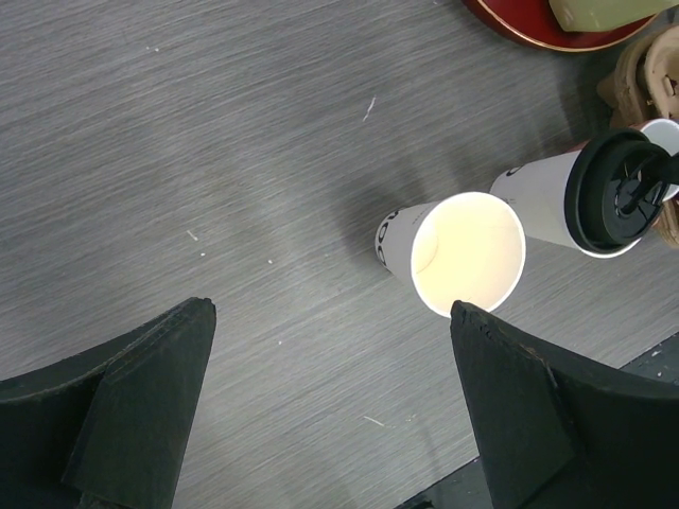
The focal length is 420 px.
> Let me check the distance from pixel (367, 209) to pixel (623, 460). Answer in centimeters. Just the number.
32.4
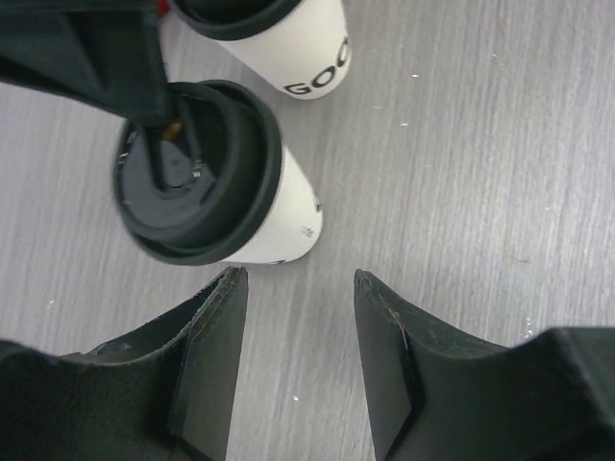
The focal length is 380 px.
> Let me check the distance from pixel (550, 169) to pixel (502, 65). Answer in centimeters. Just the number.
7.4
